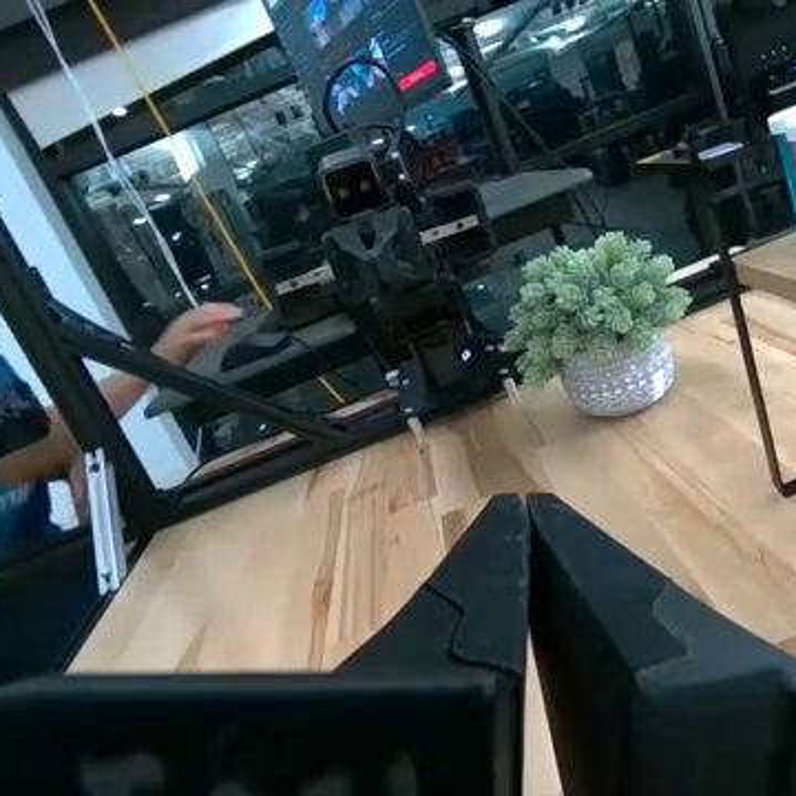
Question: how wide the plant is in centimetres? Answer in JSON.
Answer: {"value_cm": 9.1}

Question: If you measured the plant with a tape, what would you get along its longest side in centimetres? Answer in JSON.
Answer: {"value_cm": 13.1}

